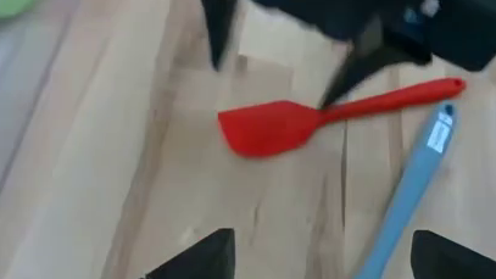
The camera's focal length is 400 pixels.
Q1. Current distance from fingertips to the red spatula at (311, 118), in millimetres? No need to be exact. Leave out the unit.
A1. 178

